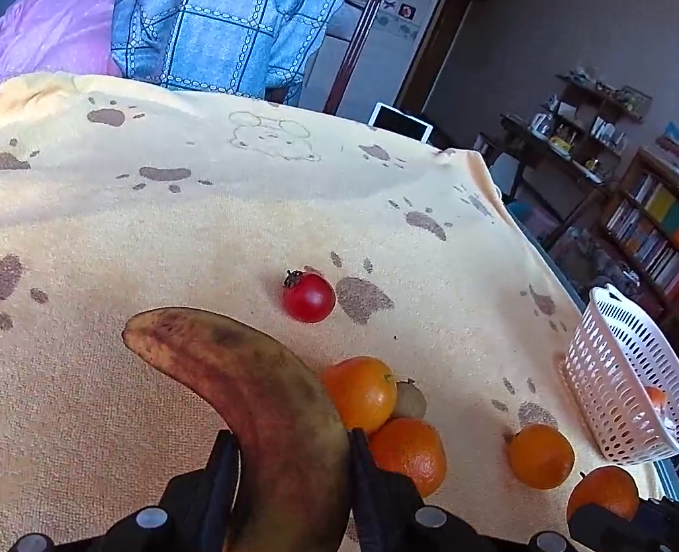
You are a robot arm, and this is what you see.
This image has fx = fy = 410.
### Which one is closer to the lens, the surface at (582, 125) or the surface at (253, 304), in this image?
the surface at (253, 304)

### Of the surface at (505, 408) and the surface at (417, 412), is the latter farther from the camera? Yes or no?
no

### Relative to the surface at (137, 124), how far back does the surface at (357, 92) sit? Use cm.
314.6 centimeters

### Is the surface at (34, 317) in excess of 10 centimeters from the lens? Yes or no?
yes

